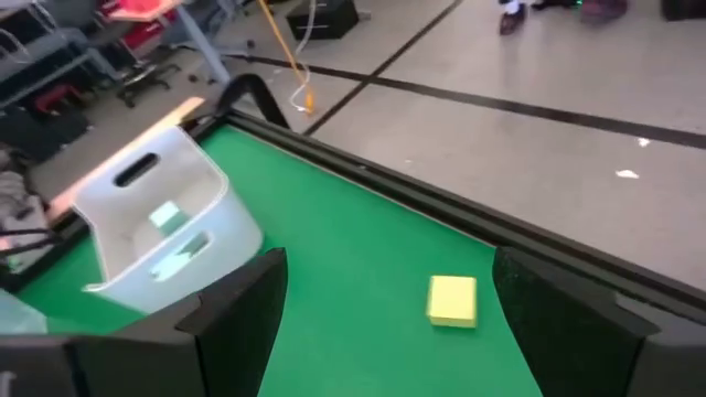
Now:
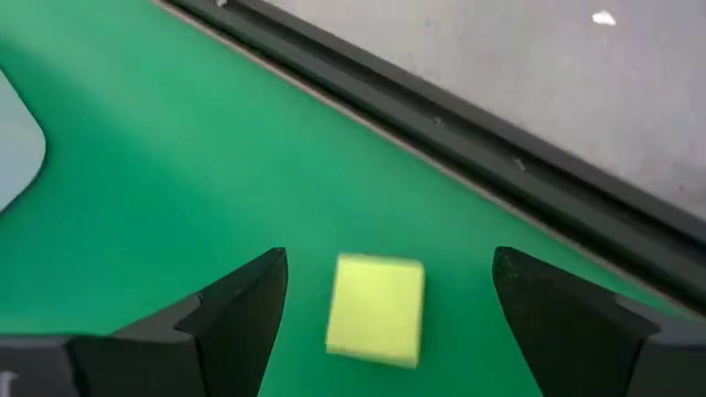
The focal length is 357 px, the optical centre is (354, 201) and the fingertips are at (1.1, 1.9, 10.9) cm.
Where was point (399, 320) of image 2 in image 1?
[465, 302]
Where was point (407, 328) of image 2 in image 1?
[469, 305]
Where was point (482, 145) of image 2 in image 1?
[515, 231]
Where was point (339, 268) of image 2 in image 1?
[434, 279]
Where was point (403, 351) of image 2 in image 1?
[468, 316]
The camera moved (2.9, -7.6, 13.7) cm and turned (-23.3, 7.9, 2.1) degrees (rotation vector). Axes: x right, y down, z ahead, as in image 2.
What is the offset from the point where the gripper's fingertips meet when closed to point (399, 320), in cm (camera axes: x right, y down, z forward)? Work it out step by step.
Same point in image 1: (465, 302)
Lens distortion: small
With the camera's turn undone = (465, 302) rotated by (23.3, -7.9, -2.1) degrees = (411, 150)
Disparity in y = 150 - 320 = -170 px
Pixels from centre = 150 - 201 = -51 px
Depth = (focal length * move down - pixels from centre * move ahead) / disparity = (357 * (-7.6) - (-51) * 13.7) / (-170) = (-2713.2 - (-698.7)) / (-170) = -2014.5 / (-170) = 11.8 cm
Right of the camera = (x - centre x) * depth / focal length = (399 - 354) * 11.8 / 357 = 1.5 cm
Down from the camera = (y - centre y) * depth / focal length = (320 - 201) * 11.8 / 357 = 3.9 cm
From the fingertips = (right, down, depth) - fingertips = (1.5, 3.9, 11.8) - (1.1, 1.9, 10.9) = (0.4, 2.0, 0.9) cm
Between the fingers? no
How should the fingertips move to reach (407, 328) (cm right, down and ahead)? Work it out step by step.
Same point in image 1: (469, 305)
Lens distortion: small
With the camera's turn undone = (469, 305) rotated by (23.3, -7.9, -2.1) degrees = (414, 153)
Disparity in y = 153 - 328 = -175 px
Pixels from centre = 153 - 201 = -48 px
Depth = (focal length * move down - pixels from centre * move ahead) / disparity = (357 * (-7.6) - (-48) * 13.7) / (-175) = (-2713.2 - (-657.6)) / (-175) = -2055.6 / (-175) = 11.7 cm
Right of the camera = (x - centre x) * depth / focal length = (407 - 354) * 11.7 / 357 = 1.7 cm
Down from the camera = (y - centre y) * depth / focal length = (328 - 201) * 11.7 / 357 = 4.2 cm
From the fingertips = (right, down, depth) - fingertips = (1.7, 4.2, 11.7) - (1.1, 1.9, 10.9) = (0.6, 2.3, 0.8) cm
Between the fingers? no
